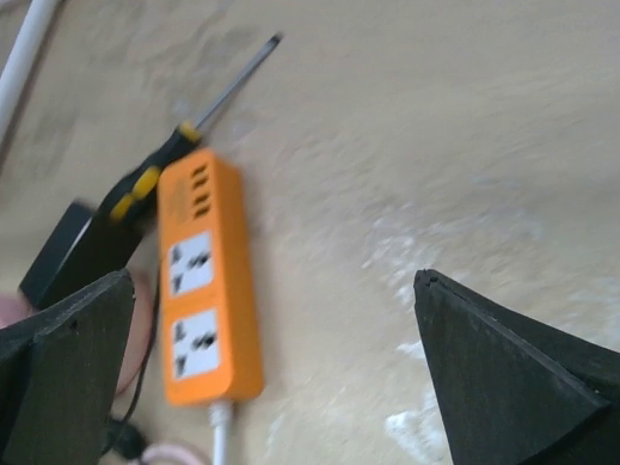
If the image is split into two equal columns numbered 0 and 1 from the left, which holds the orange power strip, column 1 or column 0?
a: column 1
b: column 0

b

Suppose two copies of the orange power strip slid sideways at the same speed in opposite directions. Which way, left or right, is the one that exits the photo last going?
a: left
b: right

b

